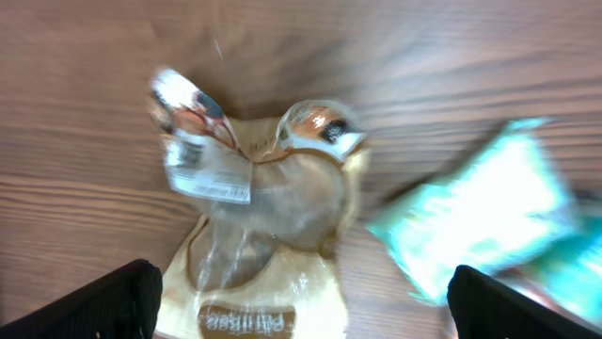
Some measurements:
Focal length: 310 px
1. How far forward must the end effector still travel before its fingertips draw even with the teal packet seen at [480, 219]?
around 9.3 cm
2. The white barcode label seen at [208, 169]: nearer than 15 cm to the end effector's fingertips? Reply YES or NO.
YES
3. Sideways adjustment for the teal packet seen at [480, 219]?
right: 11.6 cm
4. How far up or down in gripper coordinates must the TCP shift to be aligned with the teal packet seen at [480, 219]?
down: 4.4 cm
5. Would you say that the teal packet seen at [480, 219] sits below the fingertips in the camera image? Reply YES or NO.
NO
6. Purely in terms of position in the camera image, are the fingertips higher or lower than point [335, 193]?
lower
